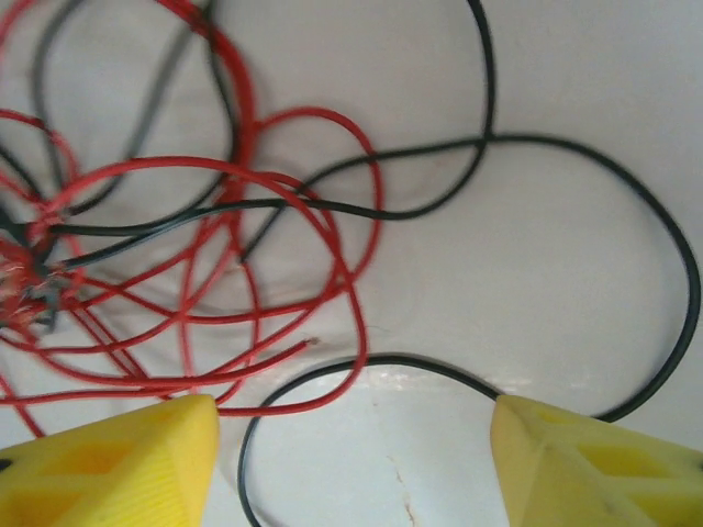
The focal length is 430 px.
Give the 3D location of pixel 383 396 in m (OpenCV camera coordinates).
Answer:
(0.014, 0.053, 0.171)

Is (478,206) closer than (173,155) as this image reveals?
Yes

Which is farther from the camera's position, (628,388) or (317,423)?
(317,423)

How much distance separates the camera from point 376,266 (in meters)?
0.16

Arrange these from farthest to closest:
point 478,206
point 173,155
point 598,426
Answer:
point 173,155
point 478,206
point 598,426

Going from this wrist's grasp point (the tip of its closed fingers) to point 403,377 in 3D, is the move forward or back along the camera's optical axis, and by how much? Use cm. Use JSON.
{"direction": "forward", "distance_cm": 7.4}

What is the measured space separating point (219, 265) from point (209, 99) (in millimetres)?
63

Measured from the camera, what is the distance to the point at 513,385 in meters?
0.16

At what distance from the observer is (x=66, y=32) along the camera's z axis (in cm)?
16.7

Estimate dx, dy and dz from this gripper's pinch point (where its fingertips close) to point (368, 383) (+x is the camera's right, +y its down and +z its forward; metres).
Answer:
(0.006, 0.014, 0.078)

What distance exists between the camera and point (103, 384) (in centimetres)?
20.2

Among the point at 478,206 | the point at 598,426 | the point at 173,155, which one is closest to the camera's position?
the point at 598,426

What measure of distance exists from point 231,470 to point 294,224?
0.393 ft

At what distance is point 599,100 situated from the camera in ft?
0.43

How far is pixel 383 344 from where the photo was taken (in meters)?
0.17

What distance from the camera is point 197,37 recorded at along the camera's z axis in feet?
0.51

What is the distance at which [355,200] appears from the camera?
0.514 ft

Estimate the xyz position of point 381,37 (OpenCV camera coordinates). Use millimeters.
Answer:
(11, -75, 143)

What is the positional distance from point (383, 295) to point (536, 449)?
0.304 feet

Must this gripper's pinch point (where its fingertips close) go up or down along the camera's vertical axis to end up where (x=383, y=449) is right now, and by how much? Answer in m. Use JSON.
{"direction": "down", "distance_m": 0.043}

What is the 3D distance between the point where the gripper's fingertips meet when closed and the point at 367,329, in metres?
0.07

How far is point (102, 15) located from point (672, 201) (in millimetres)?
211

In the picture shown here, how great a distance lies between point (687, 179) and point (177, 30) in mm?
180

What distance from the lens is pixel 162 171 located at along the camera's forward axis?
0.17m

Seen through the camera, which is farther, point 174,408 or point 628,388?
point 628,388

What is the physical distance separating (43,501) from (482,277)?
0.434ft

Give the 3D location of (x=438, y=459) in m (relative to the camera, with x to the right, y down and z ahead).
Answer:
(0.036, 0.079, 0.172)
